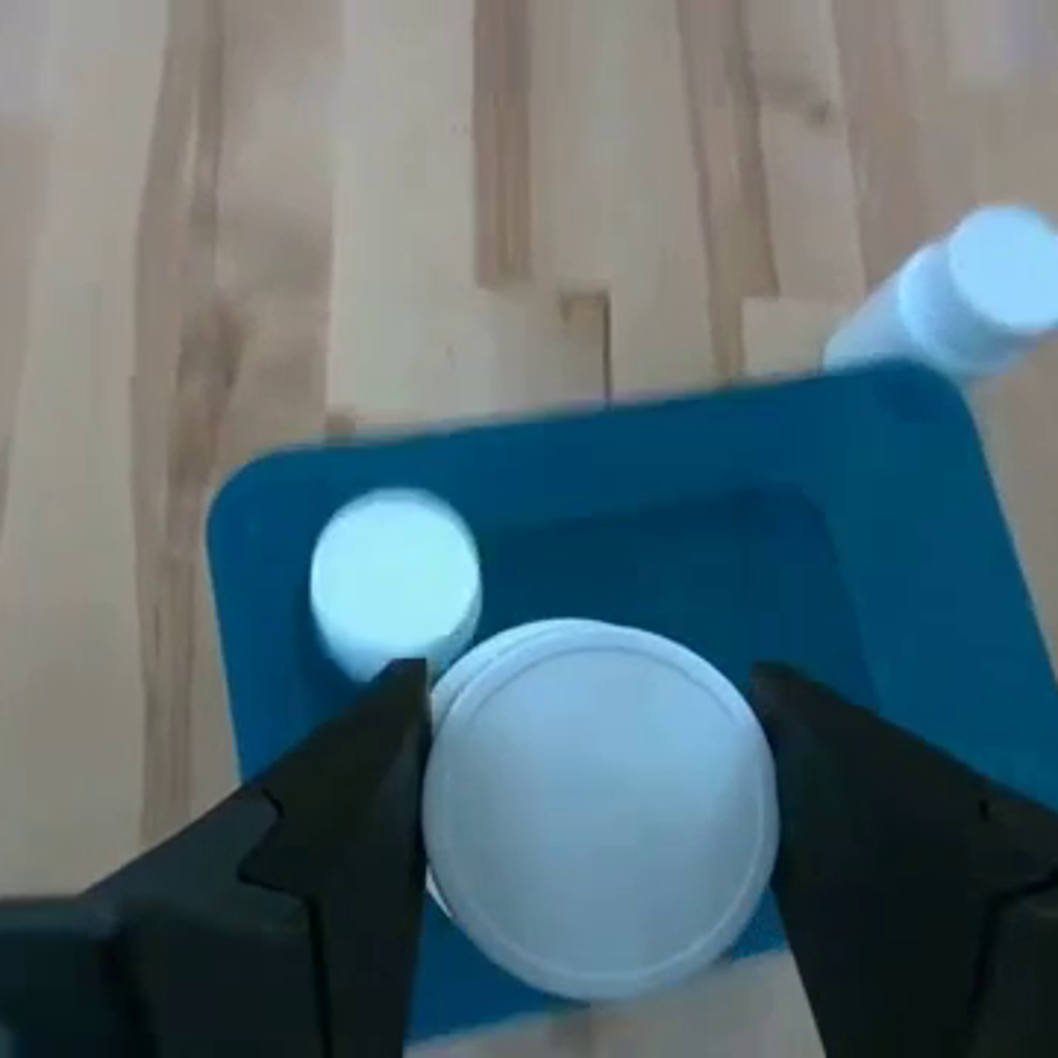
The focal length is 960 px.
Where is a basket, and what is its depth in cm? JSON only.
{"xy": [736, 559], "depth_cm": 28.8}
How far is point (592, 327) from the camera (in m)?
0.302
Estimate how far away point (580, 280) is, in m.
0.305
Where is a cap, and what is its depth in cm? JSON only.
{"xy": [603, 794], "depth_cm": 9.0}
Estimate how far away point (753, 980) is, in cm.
26.1
